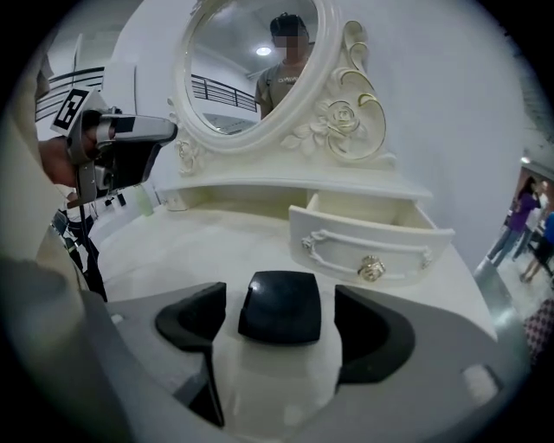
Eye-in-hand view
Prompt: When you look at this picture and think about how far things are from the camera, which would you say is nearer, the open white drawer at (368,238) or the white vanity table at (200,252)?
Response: The open white drawer

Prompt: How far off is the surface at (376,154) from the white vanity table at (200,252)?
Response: ~0.381 m

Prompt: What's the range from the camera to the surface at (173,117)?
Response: ~0.329 m

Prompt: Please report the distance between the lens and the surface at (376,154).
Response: ~0.206 m

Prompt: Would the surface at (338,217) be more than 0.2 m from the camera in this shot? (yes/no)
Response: No

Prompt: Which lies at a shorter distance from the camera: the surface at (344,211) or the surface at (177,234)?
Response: The surface at (344,211)

